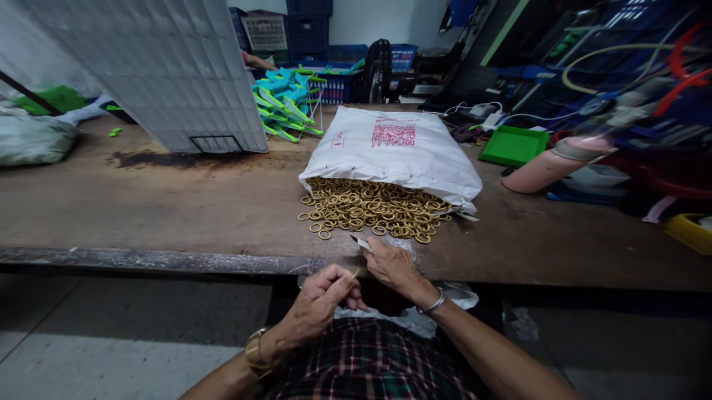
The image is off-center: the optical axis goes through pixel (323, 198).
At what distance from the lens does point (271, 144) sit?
2.313 ft

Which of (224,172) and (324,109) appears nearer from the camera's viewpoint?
(224,172)

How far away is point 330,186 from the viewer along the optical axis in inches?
18.61

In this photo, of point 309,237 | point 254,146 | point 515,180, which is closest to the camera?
point 309,237

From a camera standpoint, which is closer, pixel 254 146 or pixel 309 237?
pixel 309 237

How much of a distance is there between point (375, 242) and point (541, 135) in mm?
868

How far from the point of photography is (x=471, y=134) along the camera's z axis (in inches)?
26.35

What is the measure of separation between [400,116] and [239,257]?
1.01 metres

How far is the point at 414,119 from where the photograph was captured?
813 mm

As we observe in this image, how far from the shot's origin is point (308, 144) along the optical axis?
694mm

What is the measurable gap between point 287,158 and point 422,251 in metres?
0.55

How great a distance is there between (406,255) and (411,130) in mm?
566

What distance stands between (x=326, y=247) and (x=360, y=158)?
290 mm

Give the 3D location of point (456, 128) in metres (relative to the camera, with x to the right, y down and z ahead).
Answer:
(0.547, -0.386, 0.713)

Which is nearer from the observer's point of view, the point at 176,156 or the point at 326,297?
the point at 326,297

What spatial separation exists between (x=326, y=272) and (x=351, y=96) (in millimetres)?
1502

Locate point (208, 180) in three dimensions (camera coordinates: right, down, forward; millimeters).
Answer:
(-362, -78, 543)

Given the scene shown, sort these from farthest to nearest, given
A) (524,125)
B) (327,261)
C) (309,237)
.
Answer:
(524,125)
(309,237)
(327,261)

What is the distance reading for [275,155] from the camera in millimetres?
644

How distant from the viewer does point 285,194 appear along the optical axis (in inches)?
19.26

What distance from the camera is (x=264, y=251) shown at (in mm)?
365

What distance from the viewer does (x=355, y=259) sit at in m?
0.35

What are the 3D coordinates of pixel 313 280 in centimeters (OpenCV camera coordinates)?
(-1.3, 13.7, 22.0)
